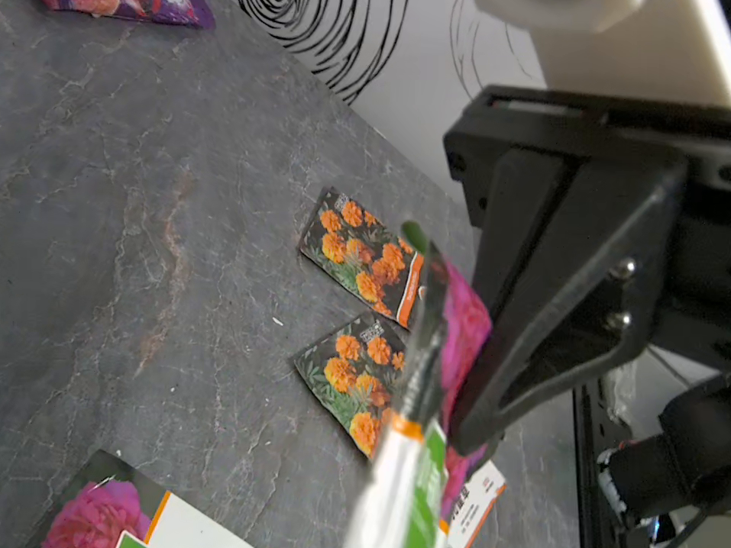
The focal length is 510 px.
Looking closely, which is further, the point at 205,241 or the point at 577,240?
the point at 205,241

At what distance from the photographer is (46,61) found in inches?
14.94

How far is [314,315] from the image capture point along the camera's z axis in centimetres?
39.9

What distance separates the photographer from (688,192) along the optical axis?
0.497 ft

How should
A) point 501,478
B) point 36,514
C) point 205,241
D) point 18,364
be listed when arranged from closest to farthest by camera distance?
point 36,514 < point 18,364 < point 205,241 < point 501,478

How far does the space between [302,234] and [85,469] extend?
0.25 meters

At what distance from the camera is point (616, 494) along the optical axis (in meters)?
0.48

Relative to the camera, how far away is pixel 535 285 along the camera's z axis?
138 mm

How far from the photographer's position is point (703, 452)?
0.42 meters

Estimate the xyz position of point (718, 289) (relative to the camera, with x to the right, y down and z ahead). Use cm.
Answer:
(10.4, 0.5, 15.6)

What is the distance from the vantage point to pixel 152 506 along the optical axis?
0.25 m

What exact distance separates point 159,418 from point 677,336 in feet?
0.82

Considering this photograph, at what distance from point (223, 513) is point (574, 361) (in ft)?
0.67

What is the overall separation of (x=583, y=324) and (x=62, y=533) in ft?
0.76

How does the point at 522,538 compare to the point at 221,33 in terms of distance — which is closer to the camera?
the point at 522,538

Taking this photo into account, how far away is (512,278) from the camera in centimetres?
14.4

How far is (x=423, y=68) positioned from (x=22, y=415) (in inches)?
21.88

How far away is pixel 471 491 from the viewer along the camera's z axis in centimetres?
38.9

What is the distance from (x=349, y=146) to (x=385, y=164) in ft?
0.16

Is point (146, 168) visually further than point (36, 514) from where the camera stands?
Yes

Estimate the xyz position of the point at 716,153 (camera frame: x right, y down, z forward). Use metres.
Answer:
(0.090, -0.028, 0.139)

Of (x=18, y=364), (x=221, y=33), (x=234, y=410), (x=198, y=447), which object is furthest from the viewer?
(x=221, y=33)

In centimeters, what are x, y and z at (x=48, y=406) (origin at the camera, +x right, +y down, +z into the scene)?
(-16.2, 6.4, 24.8)
